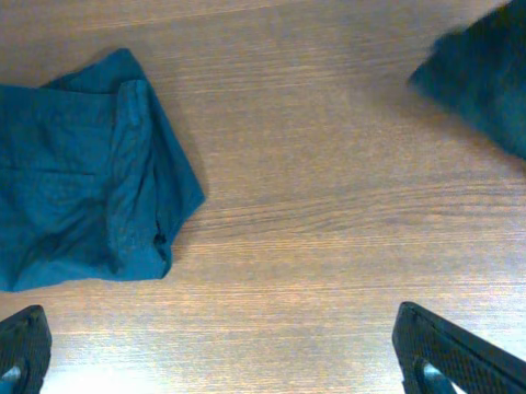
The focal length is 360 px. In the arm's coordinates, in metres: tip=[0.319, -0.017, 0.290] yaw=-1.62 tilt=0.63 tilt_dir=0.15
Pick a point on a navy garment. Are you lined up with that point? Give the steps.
Navy garment: pixel (78, 195)
Spot straight below the gripper: (261, 271)
Error right in the image ≈ -0.207 m
Error up in the image ≈ 0.083 m
Image right, in the arm's axes = (cos(yaw), sin(yaw)) = (cos(-1.62), sin(-1.62)) = (-0.049, -0.999)
Image up, in the arm's axes = (-sin(yaw), cos(yaw)) = (0.999, -0.049)
Move = error right × image right + error up × image up = -0.207 × (-0.049, -0.999) + 0.083 × (0.999, -0.049) = (0.093, 0.203) m
Target = tip + move = (0.319, -0.017) + (0.093, 0.203) = (0.412, 0.186) m
Length of the move = √(0.093² + 0.203²) = 0.223 m
Lined up (within 0.02 m)? 0.223 ≥ 0.02, so no
